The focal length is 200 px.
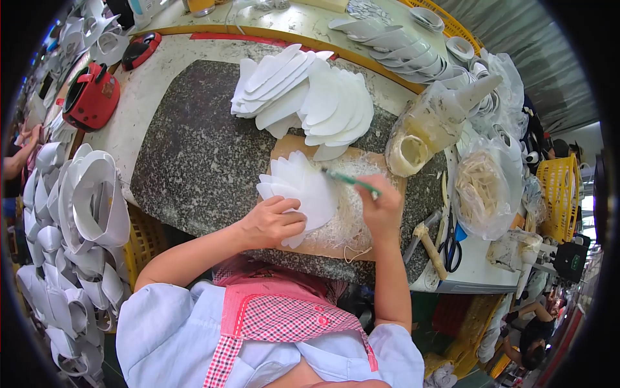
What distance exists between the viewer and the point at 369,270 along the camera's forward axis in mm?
378

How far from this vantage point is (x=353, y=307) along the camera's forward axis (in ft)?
2.38

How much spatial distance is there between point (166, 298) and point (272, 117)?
0.32m

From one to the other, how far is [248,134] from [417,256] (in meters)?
0.45

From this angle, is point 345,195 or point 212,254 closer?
point 212,254

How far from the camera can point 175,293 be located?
0.20m

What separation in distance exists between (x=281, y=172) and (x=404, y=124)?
265mm

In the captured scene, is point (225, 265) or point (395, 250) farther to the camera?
point (225, 265)

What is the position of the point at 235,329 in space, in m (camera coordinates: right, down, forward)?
(-0.080, 0.147, 0.179)

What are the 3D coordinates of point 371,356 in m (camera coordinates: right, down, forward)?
(0.086, 0.210, 0.193)

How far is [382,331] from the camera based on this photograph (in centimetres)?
26.0

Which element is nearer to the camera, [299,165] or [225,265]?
[299,165]

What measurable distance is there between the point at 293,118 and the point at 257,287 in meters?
0.31

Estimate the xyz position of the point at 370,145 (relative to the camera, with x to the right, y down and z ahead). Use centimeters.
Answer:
(13.2, -11.1, 38.6)

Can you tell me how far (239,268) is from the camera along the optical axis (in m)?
0.41

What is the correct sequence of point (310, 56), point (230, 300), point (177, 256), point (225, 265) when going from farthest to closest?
point (225, 265) > point (310, 56) > point (177, 256) > point (230, 300)

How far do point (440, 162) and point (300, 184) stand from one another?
35.7cm

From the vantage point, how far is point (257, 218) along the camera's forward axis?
29.0 centimetres

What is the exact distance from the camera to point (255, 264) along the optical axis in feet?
1.39

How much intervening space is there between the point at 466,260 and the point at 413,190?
313mm

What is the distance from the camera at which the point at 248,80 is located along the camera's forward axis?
0.31 meters

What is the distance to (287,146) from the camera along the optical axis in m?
0.36

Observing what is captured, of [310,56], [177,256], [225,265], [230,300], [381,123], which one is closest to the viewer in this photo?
[230,300]
